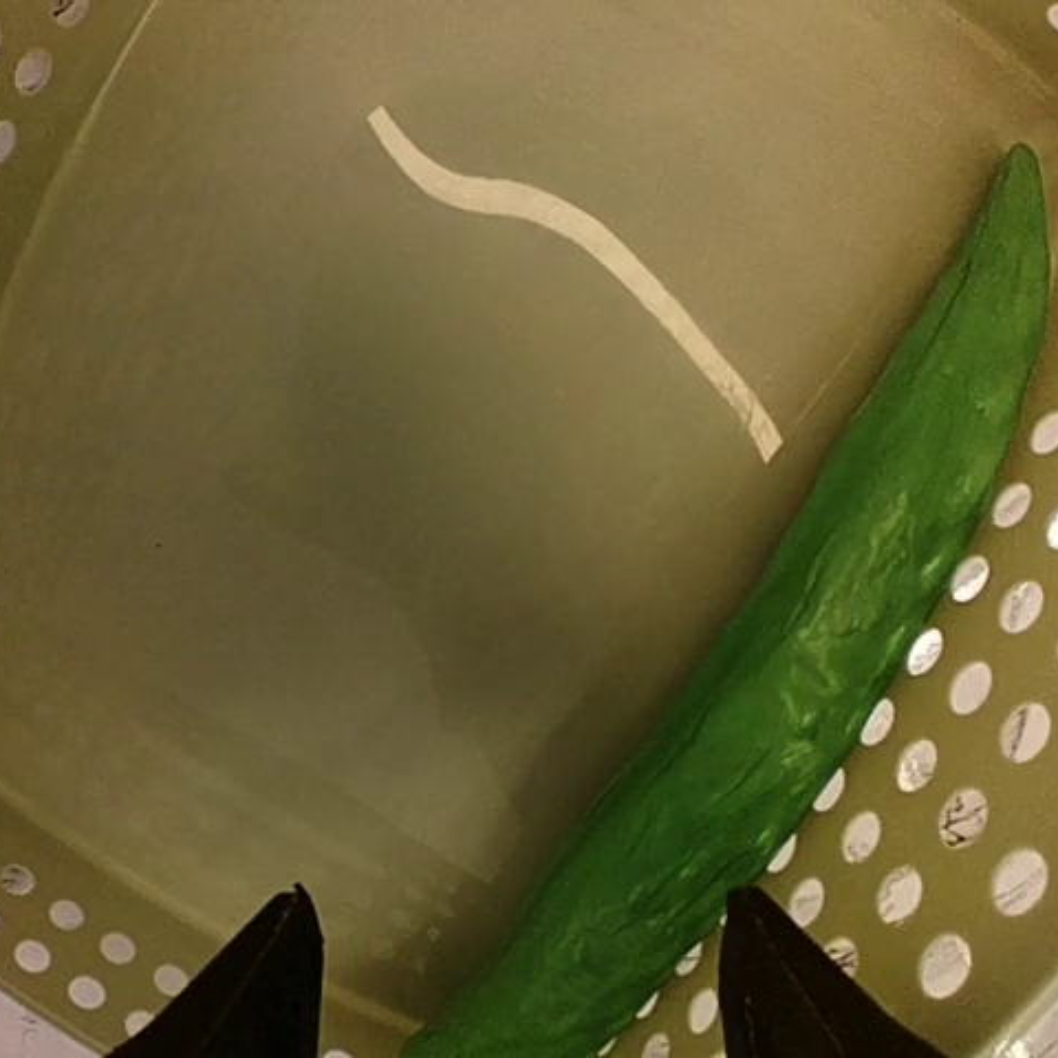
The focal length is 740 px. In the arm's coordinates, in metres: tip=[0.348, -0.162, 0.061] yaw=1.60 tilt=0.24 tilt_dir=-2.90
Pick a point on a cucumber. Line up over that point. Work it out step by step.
Cucumber: at (686, 827)
Spot straight below the gripper: (531, 764)
Gap right in the image ≈ 0.027 m
Gap up in the image ≈ 0.000 m
Image right, in the arm's axes = (cos(yaw), sin(yaw)) = (cos(1.60), sin(1.60)) = (-0.029, 1.000)
Image up, in the arm's axes = (-sin(yaw), cos(yaw)) = (-1.000, -0.029)
Move = gap right × image right + gap up × image up = 0.027 × (-0.029, 1.000) + 0.000 × (-1.000, -0.029) = (-0.001, 0.027) m
New position = tip + move = (0.348, -0.162) + (-0.001, 0.027) = (0.347, -0.135) m
Distance to move = √((-0.001)² + 0.027²) = 0.027 m
Already lined up (within 0.02 m)? 0.027 ≥ 0.02, so no
